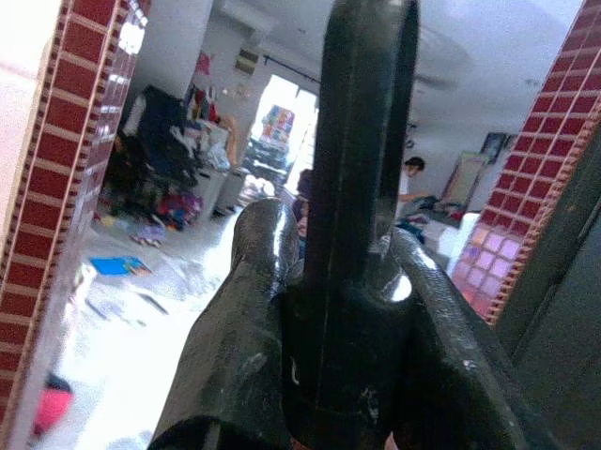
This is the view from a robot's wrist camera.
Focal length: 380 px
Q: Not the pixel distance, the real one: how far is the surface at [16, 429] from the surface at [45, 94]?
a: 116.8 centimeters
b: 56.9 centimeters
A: b
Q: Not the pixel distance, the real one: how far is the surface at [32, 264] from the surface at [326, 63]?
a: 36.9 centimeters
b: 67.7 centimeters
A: b
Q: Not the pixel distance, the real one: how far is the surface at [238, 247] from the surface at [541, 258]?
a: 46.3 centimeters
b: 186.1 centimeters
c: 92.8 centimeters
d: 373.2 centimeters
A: c
